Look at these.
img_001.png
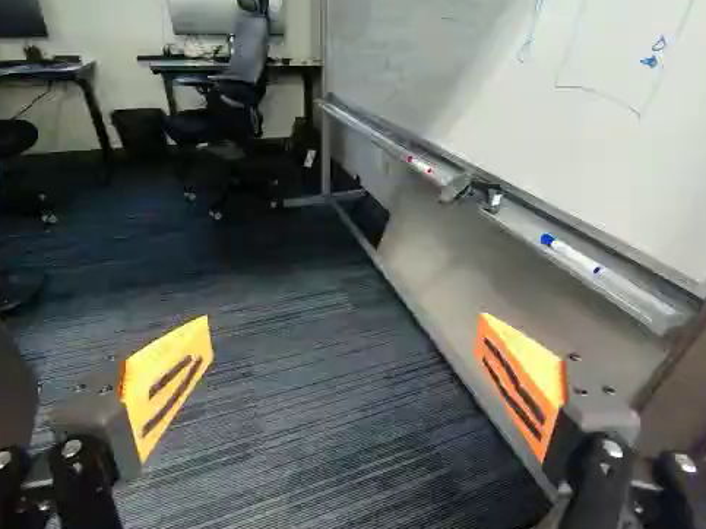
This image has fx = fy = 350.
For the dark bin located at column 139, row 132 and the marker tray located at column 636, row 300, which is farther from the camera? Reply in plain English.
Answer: Between the dark bin located at column 139, row 132 and the marker tray located at column 636, row 300, the greater distance from the camera belongs to the dark bin.
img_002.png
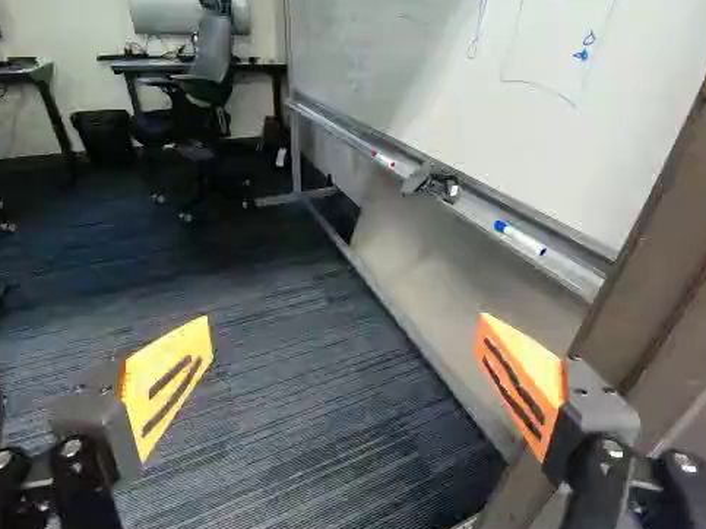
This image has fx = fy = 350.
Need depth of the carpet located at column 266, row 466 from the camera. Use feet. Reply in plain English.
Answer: From where the picture was taken, the carpet located at column 266, row 466 is about 3.1 ft away.
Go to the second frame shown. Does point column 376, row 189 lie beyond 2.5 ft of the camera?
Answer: yes
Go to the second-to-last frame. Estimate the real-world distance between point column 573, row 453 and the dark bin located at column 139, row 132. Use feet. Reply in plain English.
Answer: The straight-line distance between point column 573, row 453 and the dark bin located at column 139, row 132 is 10.5 ft.
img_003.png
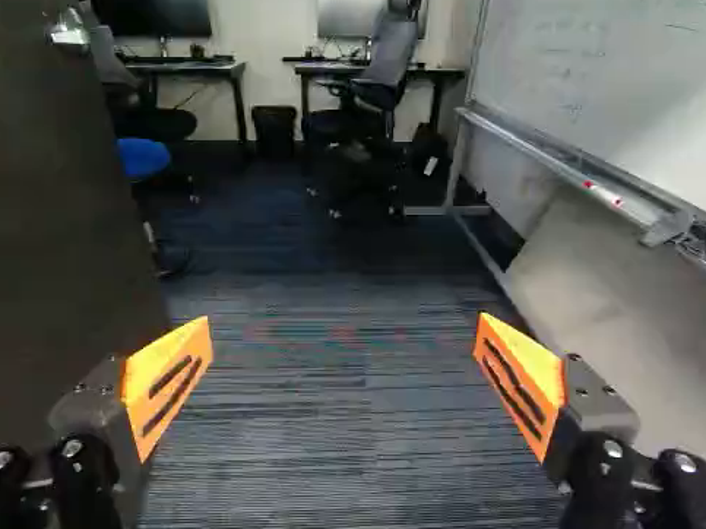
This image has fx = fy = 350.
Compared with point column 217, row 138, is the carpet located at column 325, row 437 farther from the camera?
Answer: no
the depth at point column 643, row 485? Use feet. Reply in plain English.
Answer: Measured from the camera, point column 643, row 485 is 0.4 ft away.
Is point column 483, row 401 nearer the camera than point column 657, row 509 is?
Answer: no
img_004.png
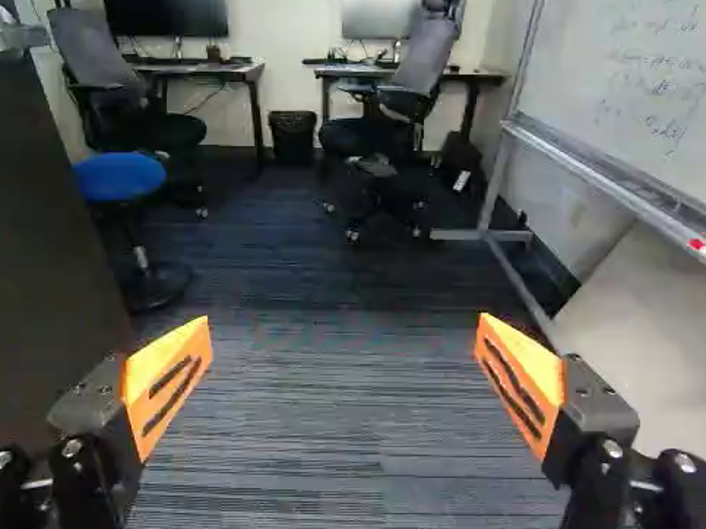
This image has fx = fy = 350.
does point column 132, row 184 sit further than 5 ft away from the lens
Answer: no
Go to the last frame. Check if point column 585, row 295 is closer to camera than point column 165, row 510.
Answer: no
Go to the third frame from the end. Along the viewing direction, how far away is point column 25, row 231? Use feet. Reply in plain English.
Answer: The camera depth at point column 25, row 231 is 5.9 ft.
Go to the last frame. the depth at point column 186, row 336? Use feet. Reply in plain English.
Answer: The depth of point column 186, row 336 is 0.5 ft.
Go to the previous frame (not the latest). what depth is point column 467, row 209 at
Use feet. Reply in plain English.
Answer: The range from the camera to point column 467, row 209 is 6.9 ft.
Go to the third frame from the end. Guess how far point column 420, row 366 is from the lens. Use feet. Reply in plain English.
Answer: The camera depth at point column 420, row 366 is 4.1 ft.
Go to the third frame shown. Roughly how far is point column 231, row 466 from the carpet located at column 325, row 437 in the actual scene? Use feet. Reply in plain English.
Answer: The actual distance between point column 231, row 466 and the carpet located at column 325, row 437 is close to 0.9 ft.
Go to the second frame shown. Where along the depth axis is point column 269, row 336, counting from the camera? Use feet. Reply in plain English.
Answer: The distance between the camera and point column 269, row 336 comes out to 4.3 ft.
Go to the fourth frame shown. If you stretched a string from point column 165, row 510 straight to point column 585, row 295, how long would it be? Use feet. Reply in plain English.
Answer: The distance separating point column 165, row 510 and point column 585, row 295 is roughly 4.7 ft.
